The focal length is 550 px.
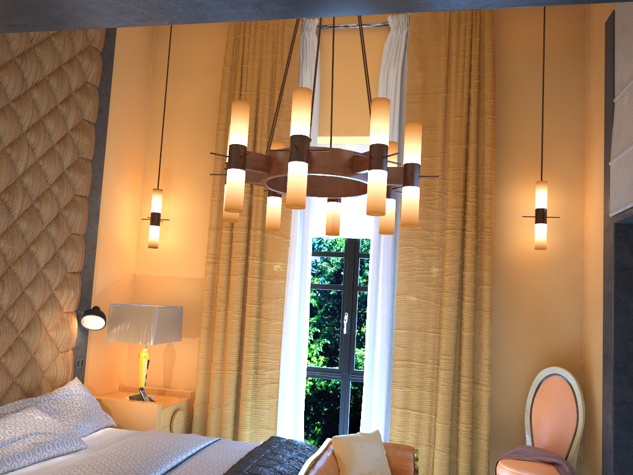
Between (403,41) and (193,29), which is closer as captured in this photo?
(403,41)

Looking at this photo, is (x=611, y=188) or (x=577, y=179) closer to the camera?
(x=611, y=188)

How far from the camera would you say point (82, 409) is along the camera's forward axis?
3806mm

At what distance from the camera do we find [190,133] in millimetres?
5150

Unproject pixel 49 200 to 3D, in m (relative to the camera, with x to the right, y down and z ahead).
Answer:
(-1.85, -0.34, 3.81)

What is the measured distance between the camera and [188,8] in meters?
1.07

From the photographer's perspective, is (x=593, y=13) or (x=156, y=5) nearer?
(x=156, y=5)

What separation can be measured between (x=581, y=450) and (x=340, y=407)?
1.94m

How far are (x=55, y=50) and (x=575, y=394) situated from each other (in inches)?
176

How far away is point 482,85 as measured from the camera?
14.8ft

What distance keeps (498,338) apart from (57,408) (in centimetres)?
331

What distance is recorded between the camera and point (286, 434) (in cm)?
452

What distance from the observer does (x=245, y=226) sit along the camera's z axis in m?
4.74

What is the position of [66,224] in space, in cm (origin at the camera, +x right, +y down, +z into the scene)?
(-183, -18, 401)

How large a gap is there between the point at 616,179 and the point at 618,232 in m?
0.35

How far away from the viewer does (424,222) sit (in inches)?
177

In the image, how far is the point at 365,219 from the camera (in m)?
4.97

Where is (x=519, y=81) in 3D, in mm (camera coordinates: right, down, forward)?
(1705, -1402, 4603)

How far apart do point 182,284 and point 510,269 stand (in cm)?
287

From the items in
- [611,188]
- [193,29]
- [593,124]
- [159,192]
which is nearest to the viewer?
[611,188]

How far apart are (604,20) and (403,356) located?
2970 mm

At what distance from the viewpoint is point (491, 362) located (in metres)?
4.42

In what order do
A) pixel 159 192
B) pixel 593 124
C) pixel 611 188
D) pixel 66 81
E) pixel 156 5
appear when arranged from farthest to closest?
pixel 159 192 > pixel 593 124 > pixel 66 81 > pixel 611 188 > pixel 156 5
